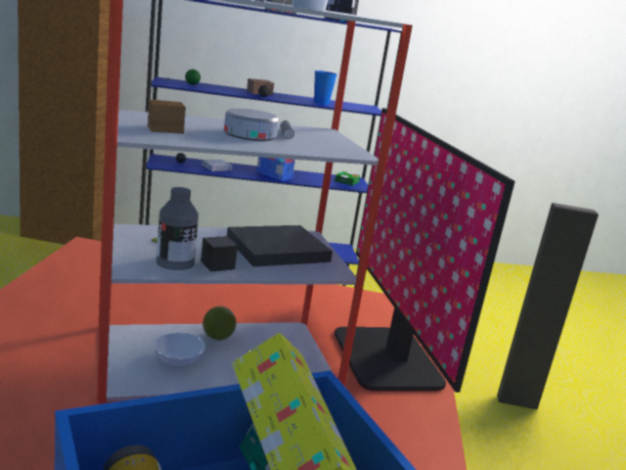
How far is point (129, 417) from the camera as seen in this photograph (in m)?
0.801

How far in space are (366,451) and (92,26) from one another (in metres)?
2.375

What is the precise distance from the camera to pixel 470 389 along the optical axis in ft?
7.638

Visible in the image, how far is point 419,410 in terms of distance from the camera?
1089 millimetres

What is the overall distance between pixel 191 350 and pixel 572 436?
1558 mm

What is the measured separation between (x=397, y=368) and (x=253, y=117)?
1.774 ft

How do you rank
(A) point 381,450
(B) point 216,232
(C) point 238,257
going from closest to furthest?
(A) point 381,450
(C) point 238,257
(B) point 216,232

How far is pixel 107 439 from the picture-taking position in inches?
31.43

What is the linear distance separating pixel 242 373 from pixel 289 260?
12.27 inches

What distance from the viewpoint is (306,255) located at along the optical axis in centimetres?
107.4

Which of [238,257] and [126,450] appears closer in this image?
[126,450]

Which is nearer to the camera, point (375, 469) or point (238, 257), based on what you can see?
point (375, 469)

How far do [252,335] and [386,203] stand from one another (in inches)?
14.63

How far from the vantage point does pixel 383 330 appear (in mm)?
1327

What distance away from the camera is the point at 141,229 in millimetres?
1118

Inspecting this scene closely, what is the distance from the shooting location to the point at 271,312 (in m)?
1.349

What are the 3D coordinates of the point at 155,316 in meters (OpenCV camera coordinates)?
(-0.313, 0.162, 1.261)

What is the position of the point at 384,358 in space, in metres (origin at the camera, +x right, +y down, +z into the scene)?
(0.137, 0.237, 1.217)

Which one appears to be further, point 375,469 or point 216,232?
point 216,232

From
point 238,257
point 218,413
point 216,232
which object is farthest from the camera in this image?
point 216,232

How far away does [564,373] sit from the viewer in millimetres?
2542

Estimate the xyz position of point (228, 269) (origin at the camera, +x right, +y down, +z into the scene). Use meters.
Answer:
(-0.134, 0.055, 1.007)

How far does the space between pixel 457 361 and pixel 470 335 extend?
2.21 inches
